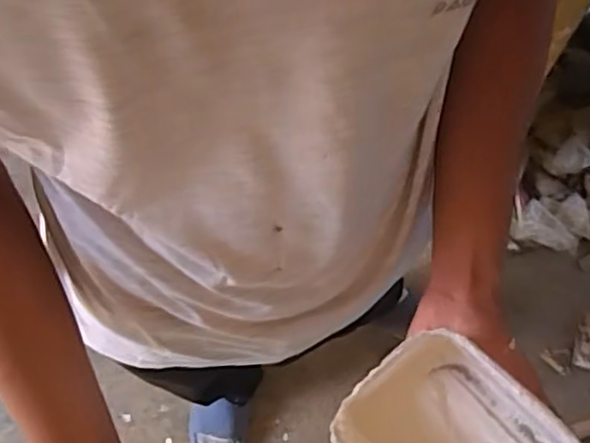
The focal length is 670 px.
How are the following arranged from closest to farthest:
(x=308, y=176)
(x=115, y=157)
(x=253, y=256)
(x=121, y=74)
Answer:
(x=121, y=74)
(x=115, y=157)
(x=308, y=176)
(x=253, y=256)

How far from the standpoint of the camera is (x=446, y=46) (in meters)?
0.329

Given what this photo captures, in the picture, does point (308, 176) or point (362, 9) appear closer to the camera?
point (362, 9)

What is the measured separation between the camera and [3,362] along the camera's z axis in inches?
17.13

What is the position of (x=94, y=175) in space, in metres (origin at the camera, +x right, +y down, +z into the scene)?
(-0.103, -0.023, 0.351)

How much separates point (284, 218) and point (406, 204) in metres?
0.121

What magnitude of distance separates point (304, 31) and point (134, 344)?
334mm

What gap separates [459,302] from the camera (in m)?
0.482

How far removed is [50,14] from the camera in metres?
0.241

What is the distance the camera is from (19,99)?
28.6cm

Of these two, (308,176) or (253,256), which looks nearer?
(308,176)

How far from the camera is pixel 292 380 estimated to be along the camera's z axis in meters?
1.417

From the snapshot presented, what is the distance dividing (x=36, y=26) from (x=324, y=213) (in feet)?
0.650

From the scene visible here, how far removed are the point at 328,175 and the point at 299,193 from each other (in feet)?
0.074

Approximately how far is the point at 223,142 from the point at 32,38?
0.372 ft

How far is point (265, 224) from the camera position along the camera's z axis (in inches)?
15.80

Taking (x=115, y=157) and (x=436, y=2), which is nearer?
(x=436, y=2)

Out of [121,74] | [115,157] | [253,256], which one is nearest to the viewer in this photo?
[121,74]

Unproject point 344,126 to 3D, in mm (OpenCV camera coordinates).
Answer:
(25, -46, 335)

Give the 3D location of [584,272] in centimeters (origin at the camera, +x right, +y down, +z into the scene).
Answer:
(65.6, 11.6, 151.7)

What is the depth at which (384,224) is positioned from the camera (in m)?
0.483

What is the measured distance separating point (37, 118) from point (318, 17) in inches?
5.16

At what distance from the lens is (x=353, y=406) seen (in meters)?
0.477
